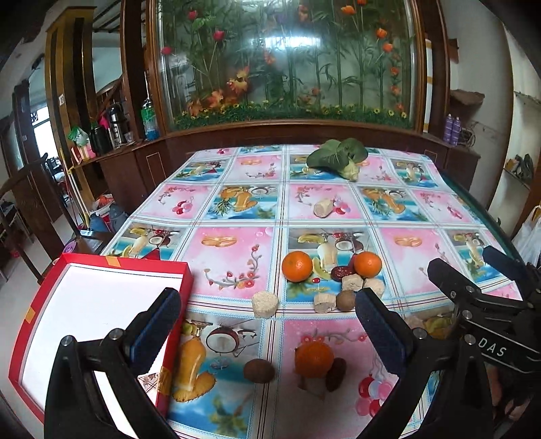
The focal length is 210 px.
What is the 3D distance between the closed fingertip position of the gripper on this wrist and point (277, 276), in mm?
118

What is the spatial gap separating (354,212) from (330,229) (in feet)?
0.233

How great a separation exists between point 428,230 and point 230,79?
1.317 meters

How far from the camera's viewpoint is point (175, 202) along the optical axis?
0.397 m

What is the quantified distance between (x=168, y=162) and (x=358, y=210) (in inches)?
55.74

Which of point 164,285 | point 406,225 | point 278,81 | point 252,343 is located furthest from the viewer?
point 278,81

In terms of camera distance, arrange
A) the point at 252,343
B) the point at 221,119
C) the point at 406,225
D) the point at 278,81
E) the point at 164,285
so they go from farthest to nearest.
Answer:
the point at 221,119, the point at 278,81, the point at 406,225, the point at 164,285, the point at 252,343

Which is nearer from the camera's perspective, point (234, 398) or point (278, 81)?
point (234, 398)

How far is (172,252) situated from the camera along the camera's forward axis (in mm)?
288

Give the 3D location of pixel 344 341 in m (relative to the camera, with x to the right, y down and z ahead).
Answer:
(0.074, 0.111, 0.173)

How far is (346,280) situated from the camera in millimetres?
212

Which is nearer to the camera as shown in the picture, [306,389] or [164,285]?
[306,389]

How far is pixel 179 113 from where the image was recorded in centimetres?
121.4

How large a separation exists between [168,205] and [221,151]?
30.0 centimetres

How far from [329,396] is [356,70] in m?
1.534

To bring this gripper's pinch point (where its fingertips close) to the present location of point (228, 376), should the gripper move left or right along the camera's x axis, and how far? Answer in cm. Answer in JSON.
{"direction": "left", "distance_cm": 3.7}

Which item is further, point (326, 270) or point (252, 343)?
point (326, 270)

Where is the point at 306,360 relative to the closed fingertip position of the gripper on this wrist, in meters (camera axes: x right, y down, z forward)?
(0.030, 0.071, 0.009)

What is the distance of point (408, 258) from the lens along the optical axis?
24.6cm

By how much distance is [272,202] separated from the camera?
0.376 m

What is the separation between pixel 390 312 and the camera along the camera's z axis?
7.9 cm

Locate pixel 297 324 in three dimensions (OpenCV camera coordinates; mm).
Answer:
(29, 97, 194)

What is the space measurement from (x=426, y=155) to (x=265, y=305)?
1570mm

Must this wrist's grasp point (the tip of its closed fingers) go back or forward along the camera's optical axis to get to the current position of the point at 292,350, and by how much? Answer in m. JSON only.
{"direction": "forward", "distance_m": 0.042}

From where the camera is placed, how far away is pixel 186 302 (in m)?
0.214

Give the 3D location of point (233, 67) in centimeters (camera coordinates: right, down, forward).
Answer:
(-21.9, -100.5, 100.2)

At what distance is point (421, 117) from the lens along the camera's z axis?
1.006 m
